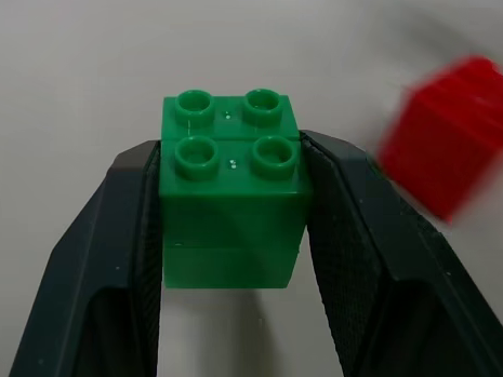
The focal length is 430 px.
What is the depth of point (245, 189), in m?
0.08
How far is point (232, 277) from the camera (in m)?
0.10
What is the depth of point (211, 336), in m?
0.10
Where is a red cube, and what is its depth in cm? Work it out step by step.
Position in the image: (460, 118)
Edges: (416, 87), (494, 160)
Size in the image = √((494 − 416)² + (160 − 87)²) = 107 px
Real size ≈ 2.7 cm
Depth = focal length × real size / size in the image = 430 × 2.7 / 107 = 10.9 cm
